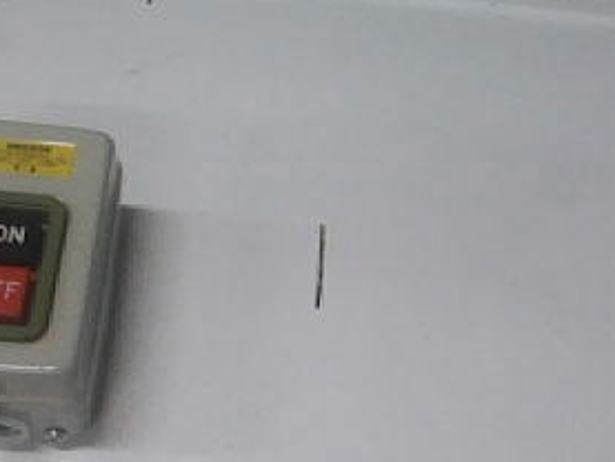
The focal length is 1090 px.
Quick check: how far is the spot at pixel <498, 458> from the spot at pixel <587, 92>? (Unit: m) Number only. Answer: 0.179
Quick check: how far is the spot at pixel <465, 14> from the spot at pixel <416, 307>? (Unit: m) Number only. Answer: 0.156
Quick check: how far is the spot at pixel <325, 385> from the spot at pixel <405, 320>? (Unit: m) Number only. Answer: 0.041
